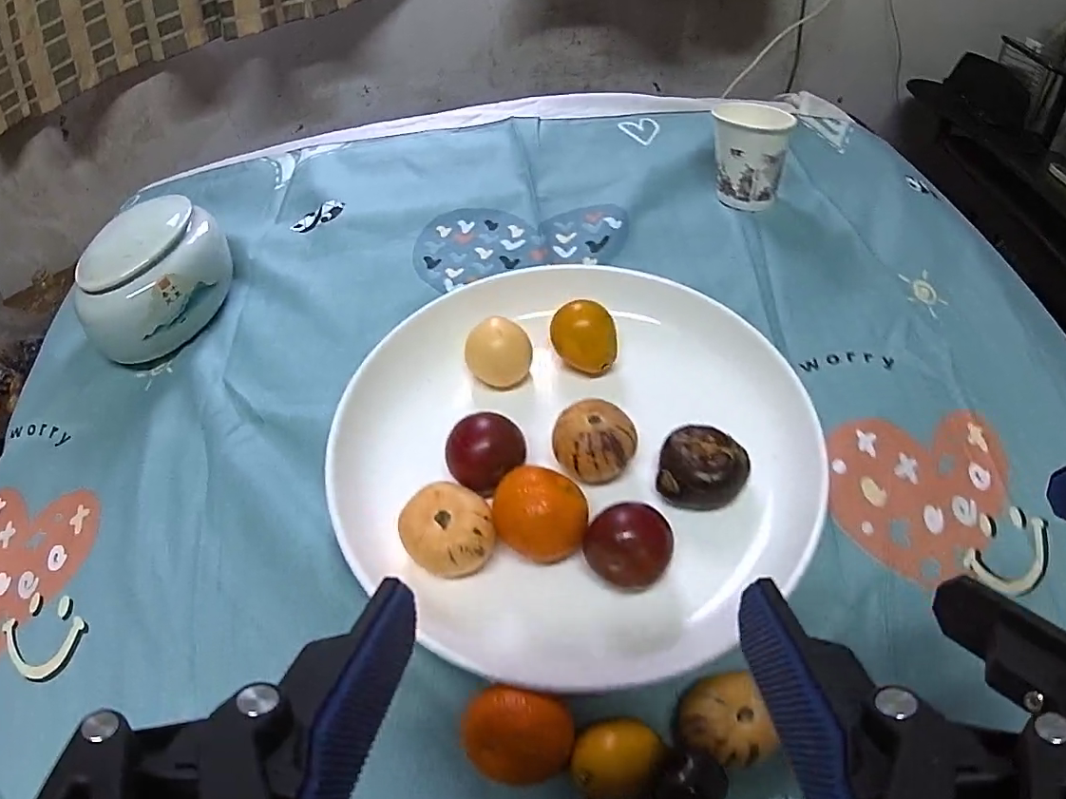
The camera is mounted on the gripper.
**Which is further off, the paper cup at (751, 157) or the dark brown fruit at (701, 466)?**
The paper cup.

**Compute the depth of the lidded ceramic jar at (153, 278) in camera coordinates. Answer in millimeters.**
310 millimeters.

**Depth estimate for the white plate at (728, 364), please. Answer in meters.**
0.334 meters.

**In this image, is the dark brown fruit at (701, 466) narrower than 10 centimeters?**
Yes.

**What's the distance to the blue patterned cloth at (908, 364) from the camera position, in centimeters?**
35.6 centimeters.

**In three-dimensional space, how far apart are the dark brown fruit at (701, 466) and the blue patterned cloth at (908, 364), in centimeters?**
19.8 centimeters.

